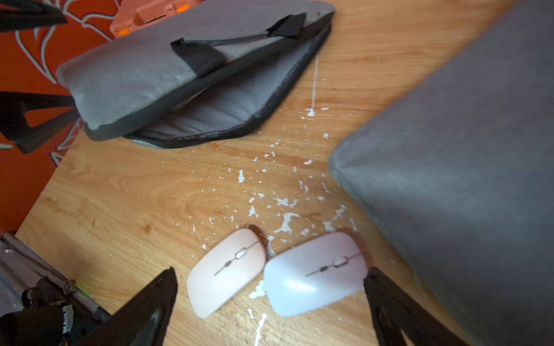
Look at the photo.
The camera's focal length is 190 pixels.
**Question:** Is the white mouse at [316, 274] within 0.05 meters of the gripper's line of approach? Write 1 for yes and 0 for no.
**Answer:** 0

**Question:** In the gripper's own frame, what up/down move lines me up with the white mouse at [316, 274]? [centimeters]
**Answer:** 9 centimeters down

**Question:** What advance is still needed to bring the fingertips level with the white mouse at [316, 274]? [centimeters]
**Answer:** about 7 centimeters

